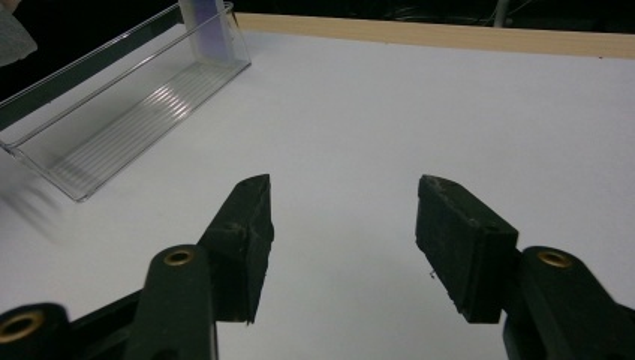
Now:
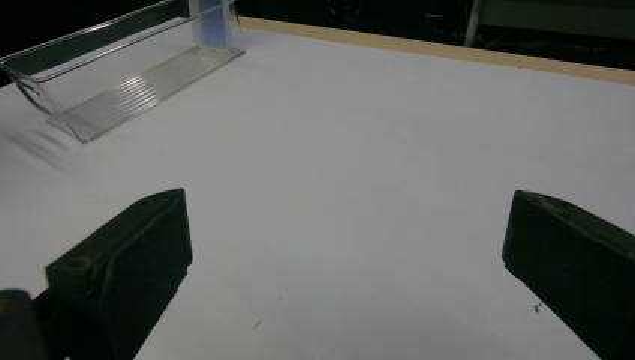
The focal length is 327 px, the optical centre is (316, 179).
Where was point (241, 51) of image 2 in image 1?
[247, 63]
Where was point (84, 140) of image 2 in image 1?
[78, 198]
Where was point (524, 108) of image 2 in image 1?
[619, 121]
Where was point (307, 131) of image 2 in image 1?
[330, 172]
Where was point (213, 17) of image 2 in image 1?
[211, 27]
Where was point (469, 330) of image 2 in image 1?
out of view
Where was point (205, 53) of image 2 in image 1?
[207, 69]
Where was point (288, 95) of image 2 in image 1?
[303, 120]
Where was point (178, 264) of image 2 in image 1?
on the gripper
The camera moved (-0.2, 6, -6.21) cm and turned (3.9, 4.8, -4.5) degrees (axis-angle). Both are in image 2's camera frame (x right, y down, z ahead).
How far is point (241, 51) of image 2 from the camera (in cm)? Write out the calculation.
In image 1: (247, 63)
Lens distortion: small
Without the rotation = (247, 63) rotated by (-3.9, -4.8, 4.5) degrees = (228, 79)
Shift in y = 79 - 51 = 28 px
Pixels from centre = 79 - 179 = -100 px
Depth = (focal length × move down - pixels from centre × move ahead) / shift = (327 × 6 - (-100) × (-6.21)) / 28 = (1962 - 621) / 28 = 1341 / 28 = 47.9 cm
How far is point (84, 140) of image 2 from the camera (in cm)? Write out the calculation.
In image 1: (78, 198)
Lens distortion: small
Without the rotation = (78, 198) rotated by (-3.9, -4.8, 4.5) degrees = (30, 201)
Shift in y = 201 - 140 = 61 px
Pixels from centre = 201 - 179 = 22 px
Depth = (focal length × move down - pixels from centre × move ahead) / shift = (327 × 6 - 22 × (-6.21)) / 61 = (1962 - (-136.62)) / 61 = 2098.62 / 61 = 34.4 cm
